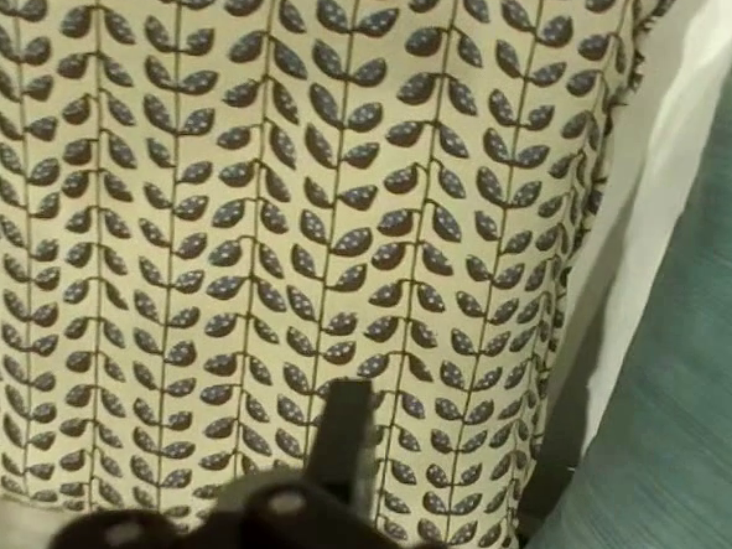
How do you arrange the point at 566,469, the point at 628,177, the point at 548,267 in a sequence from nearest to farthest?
the point at 548,267 → the point at 628,177 → the point at 566,469

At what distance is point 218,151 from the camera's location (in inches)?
18.37

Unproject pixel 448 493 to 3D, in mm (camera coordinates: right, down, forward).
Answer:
(48, 126, 513)

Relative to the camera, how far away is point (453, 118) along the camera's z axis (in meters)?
0.441

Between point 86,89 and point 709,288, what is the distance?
32.9 centimetres

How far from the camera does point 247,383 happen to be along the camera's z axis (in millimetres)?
498

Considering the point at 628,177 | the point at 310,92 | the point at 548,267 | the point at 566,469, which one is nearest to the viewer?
the point at 310,92

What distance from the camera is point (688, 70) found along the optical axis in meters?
0.517

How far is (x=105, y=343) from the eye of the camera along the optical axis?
521mm

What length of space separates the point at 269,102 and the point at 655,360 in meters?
0.238

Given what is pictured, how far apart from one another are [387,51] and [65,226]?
0.662ft

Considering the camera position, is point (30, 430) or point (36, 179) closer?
point (36, 179)

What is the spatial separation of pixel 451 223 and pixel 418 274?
0.102ft

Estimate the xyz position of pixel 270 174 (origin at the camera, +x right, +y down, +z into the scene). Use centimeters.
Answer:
(-4.7, -5.0, 46.3)

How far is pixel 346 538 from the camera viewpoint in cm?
10.7

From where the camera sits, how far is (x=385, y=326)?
1.545 feet

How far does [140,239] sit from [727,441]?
31.8 centimetres

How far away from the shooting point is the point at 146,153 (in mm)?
478

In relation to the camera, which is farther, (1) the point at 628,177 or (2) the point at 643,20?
(1) the point at 628,177

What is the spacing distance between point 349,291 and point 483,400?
0.323 ft

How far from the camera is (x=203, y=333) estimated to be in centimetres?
49.7

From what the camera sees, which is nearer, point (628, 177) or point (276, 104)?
point (276, 104)

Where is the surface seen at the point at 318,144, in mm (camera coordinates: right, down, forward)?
(-22, -63, 453)
